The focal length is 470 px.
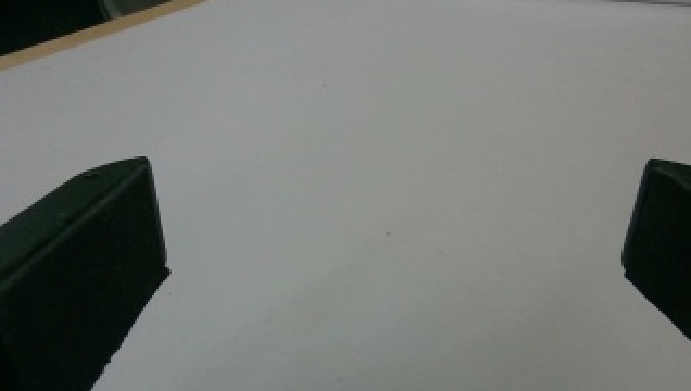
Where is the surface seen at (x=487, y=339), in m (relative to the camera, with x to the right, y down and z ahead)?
(0.051, 0.052, 0.168)

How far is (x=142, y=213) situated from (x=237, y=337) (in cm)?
11.3

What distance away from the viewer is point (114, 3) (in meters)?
1.53

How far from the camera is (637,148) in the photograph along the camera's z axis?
23.2 centimetres

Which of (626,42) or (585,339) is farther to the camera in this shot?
(626,42)

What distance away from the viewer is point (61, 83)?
1.257ft

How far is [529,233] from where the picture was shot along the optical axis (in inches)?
7.96

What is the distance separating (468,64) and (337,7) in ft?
0.53

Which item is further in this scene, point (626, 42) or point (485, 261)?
point (626, 42)

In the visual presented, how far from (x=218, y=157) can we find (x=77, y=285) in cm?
21.4

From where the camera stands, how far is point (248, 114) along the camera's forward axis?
30.8 centimetres

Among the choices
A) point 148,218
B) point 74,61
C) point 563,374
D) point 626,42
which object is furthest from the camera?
point 74,61

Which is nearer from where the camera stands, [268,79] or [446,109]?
[446,109]

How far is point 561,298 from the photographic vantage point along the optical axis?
0.18 m

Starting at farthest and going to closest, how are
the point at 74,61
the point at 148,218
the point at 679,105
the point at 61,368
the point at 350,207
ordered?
the point at 74,61
the point at 679,105
the point at 350,207
the point at 148,218
the point at 61,368

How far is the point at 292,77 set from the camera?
337mm

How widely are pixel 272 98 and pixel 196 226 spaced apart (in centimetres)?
11.8

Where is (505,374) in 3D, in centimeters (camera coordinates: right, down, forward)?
(5.4, 6.1, 15.8)

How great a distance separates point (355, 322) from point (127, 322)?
11.3 centimetres

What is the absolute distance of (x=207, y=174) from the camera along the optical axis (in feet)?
0.87

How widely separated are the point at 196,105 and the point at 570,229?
9.70 inches

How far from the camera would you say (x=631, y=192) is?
0.21 m

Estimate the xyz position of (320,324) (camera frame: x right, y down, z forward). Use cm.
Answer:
(-0.9, 5.0, 18.3)
